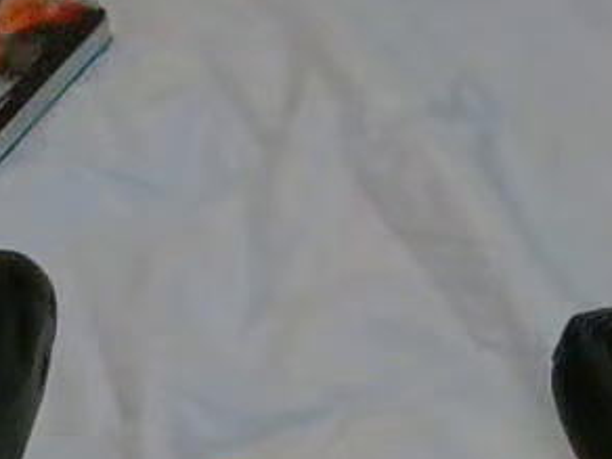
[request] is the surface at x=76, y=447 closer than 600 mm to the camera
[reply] Yes.
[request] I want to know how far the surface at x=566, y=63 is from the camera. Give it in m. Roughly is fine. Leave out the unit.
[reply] 0.36
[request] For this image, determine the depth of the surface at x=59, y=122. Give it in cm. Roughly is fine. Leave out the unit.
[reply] 34
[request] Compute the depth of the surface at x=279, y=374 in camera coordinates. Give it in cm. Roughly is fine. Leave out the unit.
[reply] 25
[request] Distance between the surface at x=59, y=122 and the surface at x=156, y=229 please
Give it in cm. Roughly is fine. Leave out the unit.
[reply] 8
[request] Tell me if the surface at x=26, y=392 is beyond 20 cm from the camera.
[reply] No.
